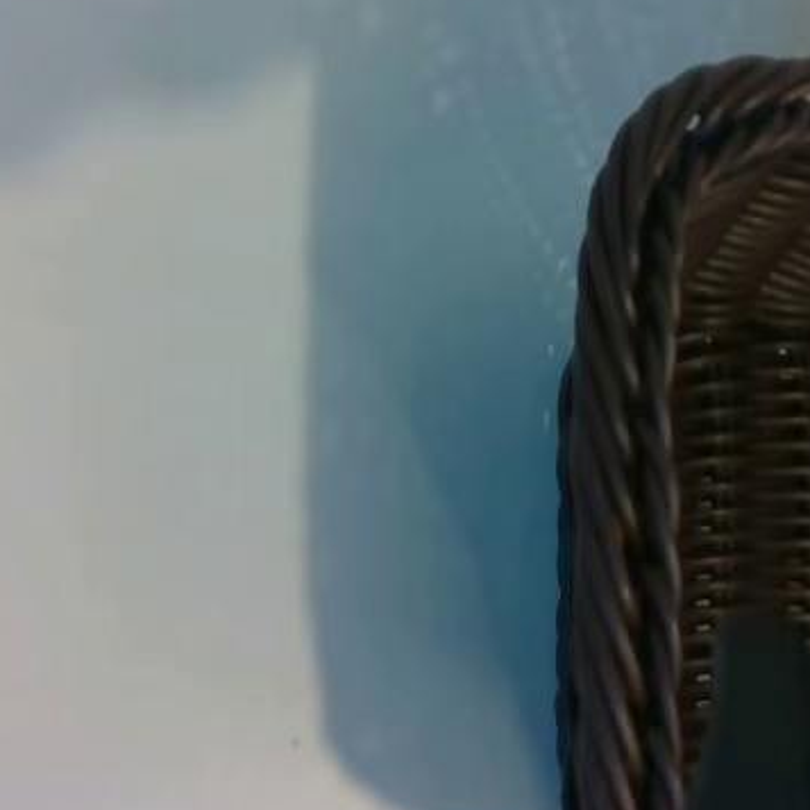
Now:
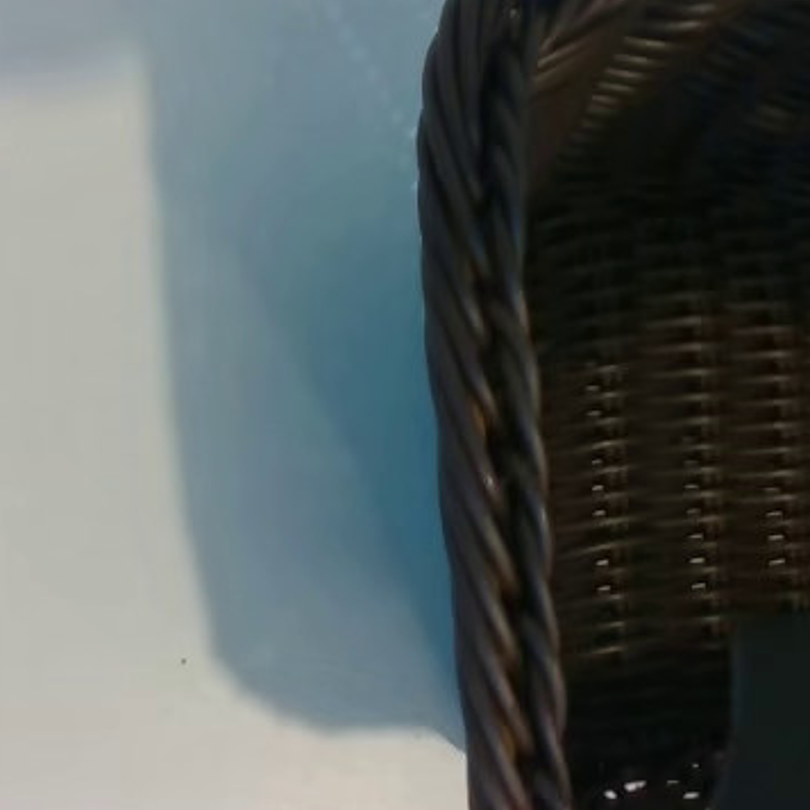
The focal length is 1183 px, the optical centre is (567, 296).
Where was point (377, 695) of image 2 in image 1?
[476, 792]
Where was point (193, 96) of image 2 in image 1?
[355, 201]
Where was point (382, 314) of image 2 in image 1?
[509, 416]
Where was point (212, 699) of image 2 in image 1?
[320, 782]
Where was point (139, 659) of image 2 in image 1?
[257, 736]
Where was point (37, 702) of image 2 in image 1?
[159, 770]
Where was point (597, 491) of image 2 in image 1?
[704, 606]
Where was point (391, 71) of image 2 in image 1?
[535, 188]
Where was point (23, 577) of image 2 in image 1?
[159, 647]
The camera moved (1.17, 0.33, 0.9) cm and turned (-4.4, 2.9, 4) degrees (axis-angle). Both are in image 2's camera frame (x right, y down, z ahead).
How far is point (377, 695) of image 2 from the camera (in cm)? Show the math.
Same point in image 1: (476, 792)
Lens distortion: small
Without the rotation = (476, 792) rotated by (4.4, -2.9, -4) degrees = (450, 697)
Parallax in x = 450 - 377 = 73 px
Pixels from centre = 450 - 567 = -117 px
Depth = (focal length × move right - pixels from centre × move ahead) / parallax = (1183 × 1.17 - (-117) × 0.9) / 73 = (1384.11 - (-105.3)) / 73 = 1489.41 / 73 = 20.4 cm
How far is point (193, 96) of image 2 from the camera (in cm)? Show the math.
Same point in image 1: (355, 201)
Lens distortion: small
Without the rotation = (355, 201) rotated by (4.4, -2.9, -4) degrees = (281, 125)
Parallax in x = 281 - 193 = 88 px
Pixels from centre = 281 - 567 = -286 px
Depth = (focal length × move right - pixels from centre × move ahead) / parallax = (1183 × 1.17 - (-286) × 0.9) / 88 = (1384.11 - (-257.4)) / 88 = 1641.51 / 88 = 18.7 cm
